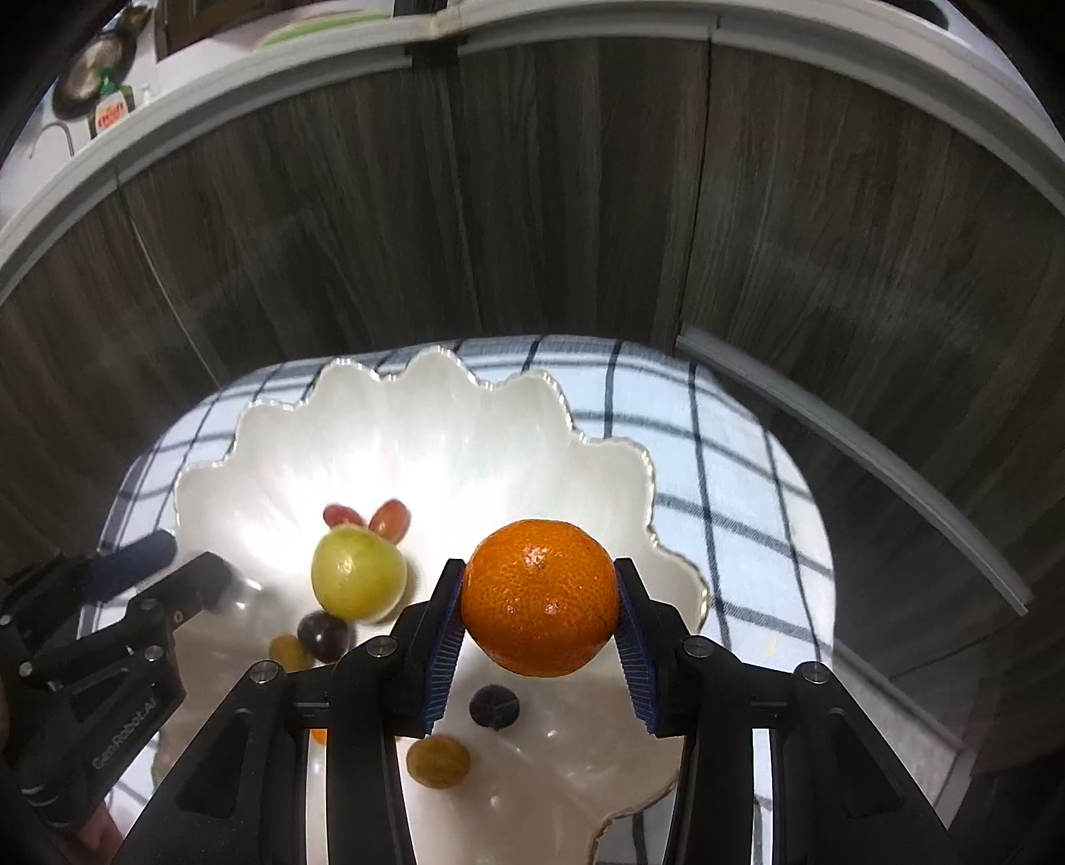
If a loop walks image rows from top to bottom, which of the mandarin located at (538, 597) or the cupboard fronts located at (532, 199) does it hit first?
the cupboard fronts
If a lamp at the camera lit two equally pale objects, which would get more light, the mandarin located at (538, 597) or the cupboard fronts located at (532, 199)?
the mandarin
